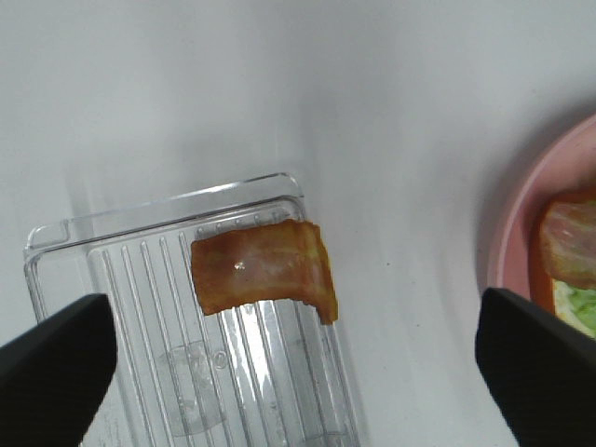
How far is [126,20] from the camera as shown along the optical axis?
0.861ft

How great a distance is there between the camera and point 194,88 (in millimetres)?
264

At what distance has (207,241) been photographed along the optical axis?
25.8cm

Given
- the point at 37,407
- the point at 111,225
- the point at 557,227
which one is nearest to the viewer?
the point at 37,407

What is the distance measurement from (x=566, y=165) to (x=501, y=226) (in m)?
0.052

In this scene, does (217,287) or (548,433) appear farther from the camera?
(217,287)

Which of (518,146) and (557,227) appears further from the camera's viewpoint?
(518,146)

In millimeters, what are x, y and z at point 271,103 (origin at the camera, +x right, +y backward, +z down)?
(-14, -265, -57)

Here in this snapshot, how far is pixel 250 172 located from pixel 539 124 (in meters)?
0.170

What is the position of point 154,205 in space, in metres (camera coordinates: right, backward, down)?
(-0.082, -0.264, 0.001)

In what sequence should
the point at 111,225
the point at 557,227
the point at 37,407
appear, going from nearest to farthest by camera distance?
the point at 37,407, the point at 557,227, the point at 111,225

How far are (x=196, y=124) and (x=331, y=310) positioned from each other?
0.440 feet

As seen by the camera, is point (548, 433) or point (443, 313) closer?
point (548, 433)

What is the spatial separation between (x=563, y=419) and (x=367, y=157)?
0.629 feet

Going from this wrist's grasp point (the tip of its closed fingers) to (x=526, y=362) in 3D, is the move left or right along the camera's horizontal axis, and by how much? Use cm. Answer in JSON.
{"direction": "right", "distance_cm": 5.0}

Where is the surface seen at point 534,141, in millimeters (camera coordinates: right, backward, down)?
(138, -269, -36)

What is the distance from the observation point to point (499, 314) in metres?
0.110

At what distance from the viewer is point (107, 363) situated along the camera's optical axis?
0.379ft

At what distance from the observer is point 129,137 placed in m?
0.264

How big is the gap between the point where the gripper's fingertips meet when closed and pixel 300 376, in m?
0.162

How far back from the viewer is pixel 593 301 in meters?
0.240

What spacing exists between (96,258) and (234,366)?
0.100m

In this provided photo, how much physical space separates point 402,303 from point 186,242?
0.427ft

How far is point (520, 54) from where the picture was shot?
268 mm

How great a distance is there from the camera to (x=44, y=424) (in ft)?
0.292

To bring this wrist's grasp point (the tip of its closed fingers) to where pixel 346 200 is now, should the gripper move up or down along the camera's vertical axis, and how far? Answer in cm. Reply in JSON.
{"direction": "up", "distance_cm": 3.3}

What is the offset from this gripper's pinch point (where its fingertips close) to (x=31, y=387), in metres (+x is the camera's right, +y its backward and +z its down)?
(-0.048, 0.036, 0.002)
